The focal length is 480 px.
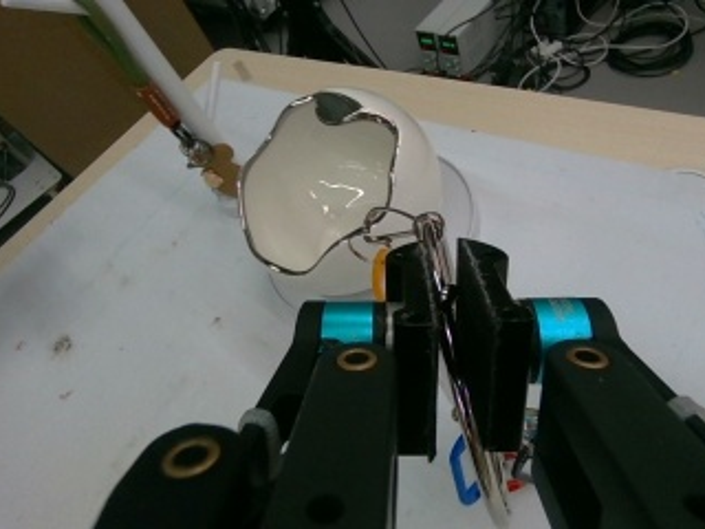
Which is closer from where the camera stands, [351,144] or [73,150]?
[351,144]

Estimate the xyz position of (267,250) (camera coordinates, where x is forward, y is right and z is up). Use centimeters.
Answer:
(31.7, -5.4, 0.9)

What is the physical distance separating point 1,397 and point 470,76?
1.421 meters

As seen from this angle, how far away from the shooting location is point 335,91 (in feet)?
0.956

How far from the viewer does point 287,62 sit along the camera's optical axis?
622 mm

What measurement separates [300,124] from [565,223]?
19.5 cm

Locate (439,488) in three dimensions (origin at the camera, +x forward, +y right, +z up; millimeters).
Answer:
(256, 47, -121)

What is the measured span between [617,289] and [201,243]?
34.2 cm

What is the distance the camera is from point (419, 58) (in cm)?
165.1

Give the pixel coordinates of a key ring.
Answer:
(443, 289)

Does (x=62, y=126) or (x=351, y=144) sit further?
(x=62, y=126)

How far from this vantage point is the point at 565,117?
39.5cm

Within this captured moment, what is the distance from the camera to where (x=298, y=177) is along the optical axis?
0.355m

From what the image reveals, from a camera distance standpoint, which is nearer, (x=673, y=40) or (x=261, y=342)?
(x=261, y=342)

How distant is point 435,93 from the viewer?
47.6 centimetres

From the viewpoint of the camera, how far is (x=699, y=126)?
1.128ft

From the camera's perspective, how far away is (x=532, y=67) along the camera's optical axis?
1.375 m

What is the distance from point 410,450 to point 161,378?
0.331m
